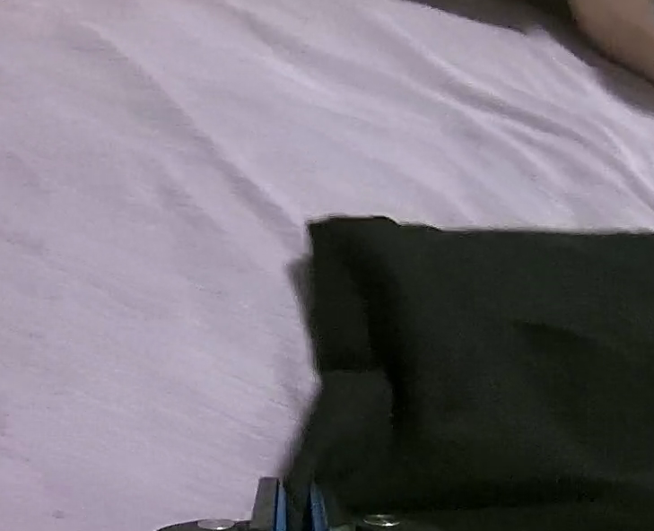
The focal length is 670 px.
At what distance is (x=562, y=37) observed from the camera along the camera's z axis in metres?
0.526

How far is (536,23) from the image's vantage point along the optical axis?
0.530 m

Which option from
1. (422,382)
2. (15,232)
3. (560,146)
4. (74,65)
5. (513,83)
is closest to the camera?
(422,382)

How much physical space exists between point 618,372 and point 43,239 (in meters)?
0.200

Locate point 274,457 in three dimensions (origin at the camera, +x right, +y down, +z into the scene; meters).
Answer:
(-0.014, 0.052, 0.178)

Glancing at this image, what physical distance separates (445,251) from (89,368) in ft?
0.410

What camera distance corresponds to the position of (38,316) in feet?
0.631

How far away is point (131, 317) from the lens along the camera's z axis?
0.202 metres

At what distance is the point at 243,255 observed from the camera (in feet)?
0.772

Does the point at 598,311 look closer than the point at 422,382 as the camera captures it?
No

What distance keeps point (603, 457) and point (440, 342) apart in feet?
0.200

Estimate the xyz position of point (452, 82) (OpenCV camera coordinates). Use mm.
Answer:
(76, -111, 390)

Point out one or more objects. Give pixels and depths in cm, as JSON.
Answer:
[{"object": "small black garment", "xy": [601, 365], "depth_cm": 20.9}]

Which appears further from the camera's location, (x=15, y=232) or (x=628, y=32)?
(x=628, y=32)

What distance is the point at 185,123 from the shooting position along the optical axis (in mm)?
289

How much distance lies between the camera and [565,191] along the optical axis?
0.323 m

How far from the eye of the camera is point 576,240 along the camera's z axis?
0.891 feet
